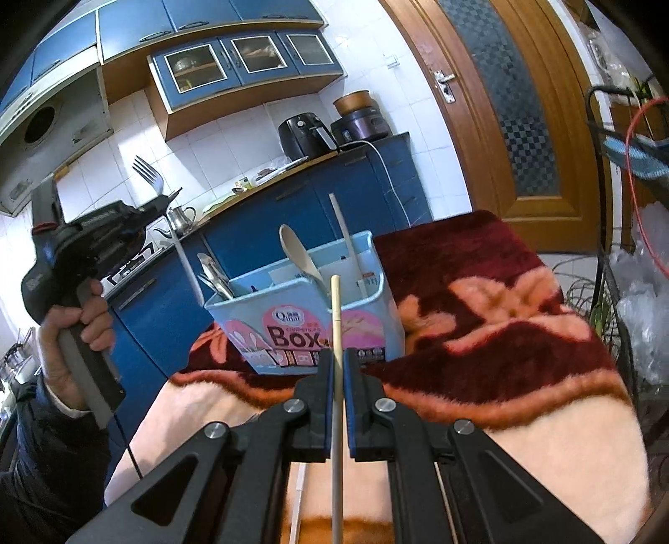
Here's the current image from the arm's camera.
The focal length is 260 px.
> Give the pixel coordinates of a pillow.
Not found
> Which of the spot at pixel (504, 177) and the spot at pixel (132, 291) is at the front, depth-wise?
The spot at pixel (132, 291)
> Locate the box with one point.
(310, 331)
> How far is the spot at pixel (384, 97) away from the wooden spoon near (299, 255)?
150.3 centimetres
> Find a pale wooden chopstick. Give the pixel, then the depth in centimetres.
(335, 318), 14.1 centimetres
> At which pixel can you see a white stick, and how far away, in centimetres?
(300, 481), 15.6 centimetres
